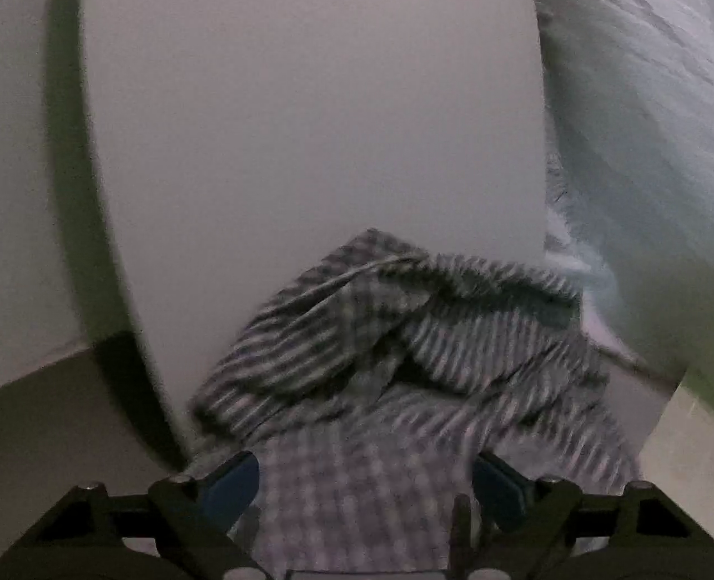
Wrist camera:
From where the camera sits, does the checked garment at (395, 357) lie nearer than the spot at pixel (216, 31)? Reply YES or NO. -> NO
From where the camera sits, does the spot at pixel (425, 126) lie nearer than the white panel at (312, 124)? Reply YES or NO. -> NO
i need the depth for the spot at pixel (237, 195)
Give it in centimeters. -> 23.3 cm
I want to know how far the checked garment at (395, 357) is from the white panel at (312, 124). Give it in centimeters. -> 15.7 cm
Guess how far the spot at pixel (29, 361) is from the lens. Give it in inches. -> 10.0 in
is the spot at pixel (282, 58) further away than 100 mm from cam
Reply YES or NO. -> YES
